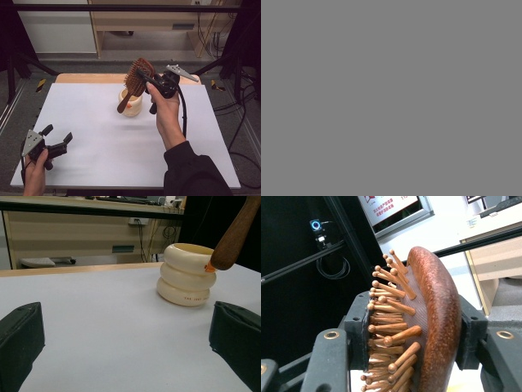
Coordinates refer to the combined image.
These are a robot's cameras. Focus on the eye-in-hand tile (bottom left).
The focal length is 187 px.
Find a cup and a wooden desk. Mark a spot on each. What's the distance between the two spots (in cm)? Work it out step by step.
Cup: pixel (185, 275), depth ~ 32.2 cm
Wooden desk: pixel (87, 234), depth ~ 145.6 cm
Offset across the image ~ 54.1 cm
Depth offset = 145.6 - 32.2 = 113.4 cm
Distance = sqrt(offset across the image**2 + depth offset**2) = sqrt(54.1**2 + 113.4**2) = 125.6 cm
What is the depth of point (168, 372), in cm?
21.1
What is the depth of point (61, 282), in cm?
39.0
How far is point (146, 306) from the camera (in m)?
0.338
